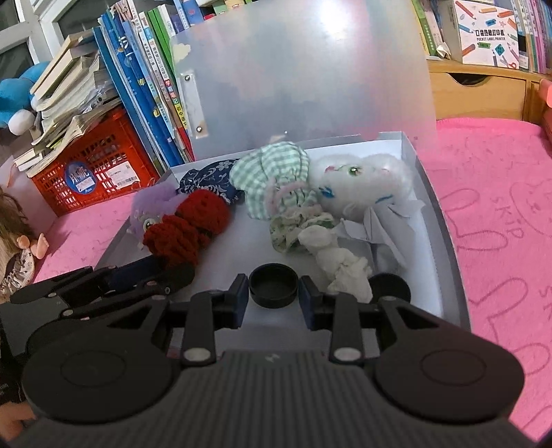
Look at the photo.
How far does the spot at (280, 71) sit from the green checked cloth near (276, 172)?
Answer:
15.7 centimeters
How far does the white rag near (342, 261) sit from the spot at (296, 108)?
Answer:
21.0 centimeters
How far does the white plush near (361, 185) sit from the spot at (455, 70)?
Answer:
25.1 centimeters
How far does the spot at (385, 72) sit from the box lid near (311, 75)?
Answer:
8.8 centimeters
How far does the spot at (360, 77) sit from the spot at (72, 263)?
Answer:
46.4 centimeters
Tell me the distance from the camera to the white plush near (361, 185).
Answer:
17.9 centimeters
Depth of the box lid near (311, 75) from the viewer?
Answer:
26.2 centimeters
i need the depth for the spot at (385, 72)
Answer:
23.6 centimeters
